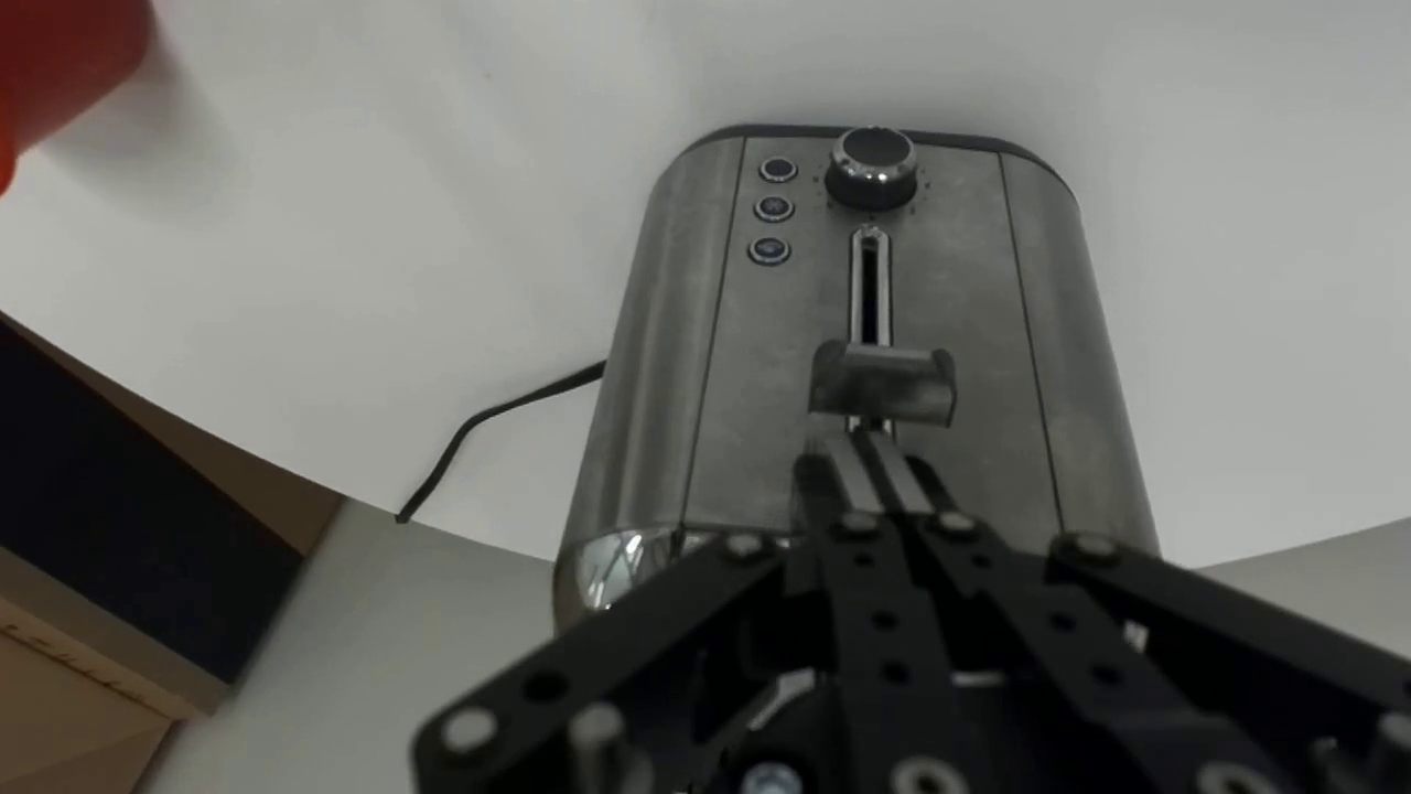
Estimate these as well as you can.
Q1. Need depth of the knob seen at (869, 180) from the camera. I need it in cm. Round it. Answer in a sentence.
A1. The knob seen at (869, 180) lies at roughly 24 centimeters from the camera.

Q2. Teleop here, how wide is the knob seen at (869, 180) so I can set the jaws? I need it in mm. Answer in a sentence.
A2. The knob seen at (869, 180) measures 26 millimeters across.

